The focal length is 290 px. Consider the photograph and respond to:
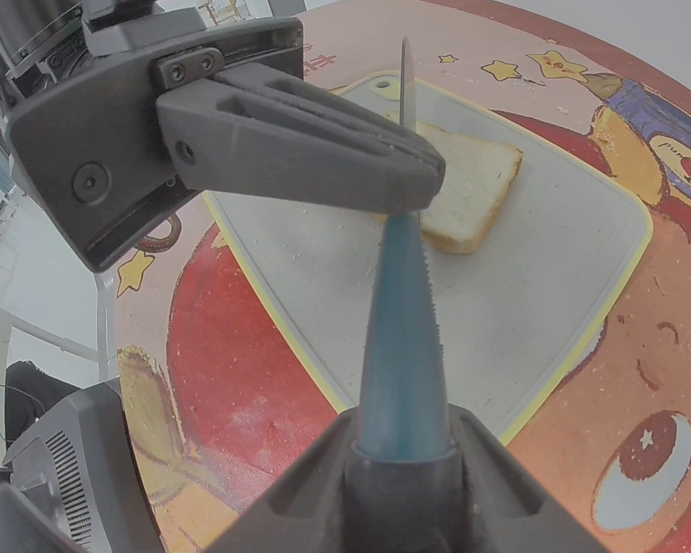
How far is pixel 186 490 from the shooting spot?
0.397ft

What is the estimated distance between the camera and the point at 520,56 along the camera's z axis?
0.691 ft

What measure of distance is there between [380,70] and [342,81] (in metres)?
0.04

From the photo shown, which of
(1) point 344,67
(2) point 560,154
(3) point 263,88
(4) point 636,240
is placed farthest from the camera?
(1) point 344,67

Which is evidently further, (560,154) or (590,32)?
(590,32)

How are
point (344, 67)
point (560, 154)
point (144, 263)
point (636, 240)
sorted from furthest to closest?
point (344, 67), point (144, 263), point (560, 154), point (636, 240)

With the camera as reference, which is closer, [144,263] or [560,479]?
[560,479]

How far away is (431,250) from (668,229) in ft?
0.49

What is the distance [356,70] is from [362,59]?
29 millimetres

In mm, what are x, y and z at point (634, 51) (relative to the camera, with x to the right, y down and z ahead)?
(332, -277, 174)

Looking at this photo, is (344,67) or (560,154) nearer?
(560,154)

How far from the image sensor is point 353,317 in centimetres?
13.4

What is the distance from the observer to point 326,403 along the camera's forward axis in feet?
0.40

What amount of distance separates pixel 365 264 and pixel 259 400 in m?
0.08

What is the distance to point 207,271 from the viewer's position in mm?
178

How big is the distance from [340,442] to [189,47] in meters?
0.12

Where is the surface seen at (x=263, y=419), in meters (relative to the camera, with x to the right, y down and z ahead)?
(-0.040, 0.066, 0.128)

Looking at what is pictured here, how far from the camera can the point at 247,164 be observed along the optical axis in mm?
64

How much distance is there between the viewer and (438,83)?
0.689 feet

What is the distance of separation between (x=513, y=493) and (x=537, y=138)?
0.20 meters

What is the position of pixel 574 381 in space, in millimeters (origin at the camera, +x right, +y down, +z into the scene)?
(92, 46, 92)

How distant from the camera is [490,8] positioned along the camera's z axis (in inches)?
11.55

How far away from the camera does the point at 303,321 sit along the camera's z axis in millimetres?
141
